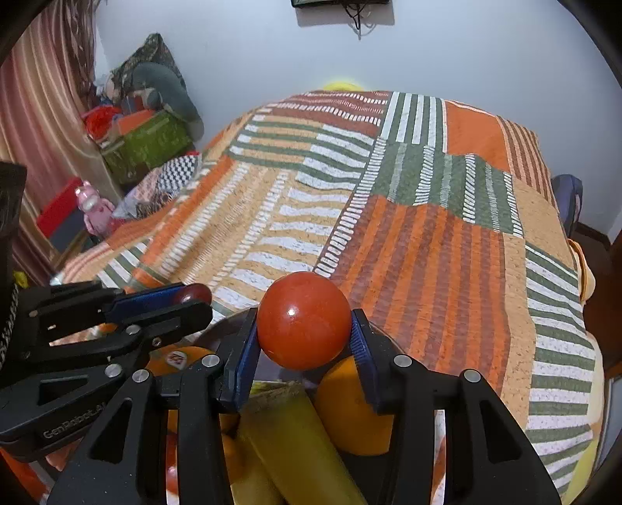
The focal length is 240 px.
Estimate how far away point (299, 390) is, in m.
0.102
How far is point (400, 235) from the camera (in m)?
0.218
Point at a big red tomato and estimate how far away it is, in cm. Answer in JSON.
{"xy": [303, 314], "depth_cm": 9.6}
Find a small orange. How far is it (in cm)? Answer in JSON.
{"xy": [355, 428], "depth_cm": 9.8}
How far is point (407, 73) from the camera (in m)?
0.736
